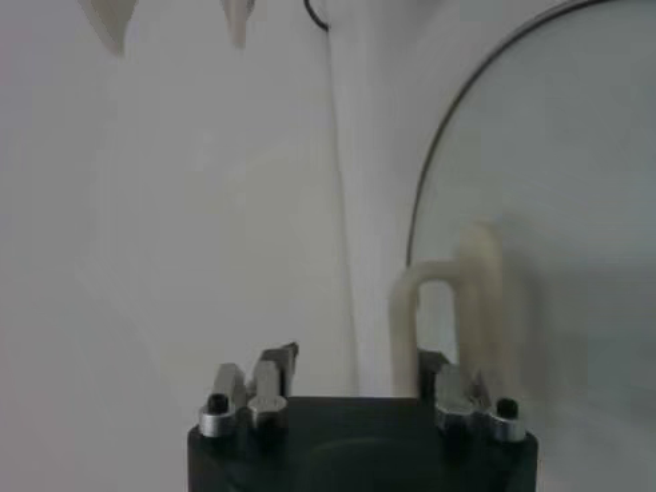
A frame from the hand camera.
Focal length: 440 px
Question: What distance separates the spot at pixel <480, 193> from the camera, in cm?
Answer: About 24.1 centimeters

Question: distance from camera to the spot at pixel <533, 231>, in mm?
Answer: About 202 millimeters

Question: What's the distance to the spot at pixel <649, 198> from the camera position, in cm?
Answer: About 14.5 centimeters

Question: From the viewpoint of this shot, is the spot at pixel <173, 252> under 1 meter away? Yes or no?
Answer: Yes

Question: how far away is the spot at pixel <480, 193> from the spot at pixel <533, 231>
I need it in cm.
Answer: About 4.6 centimeters

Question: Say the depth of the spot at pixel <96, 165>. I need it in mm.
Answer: About 493 millimeters

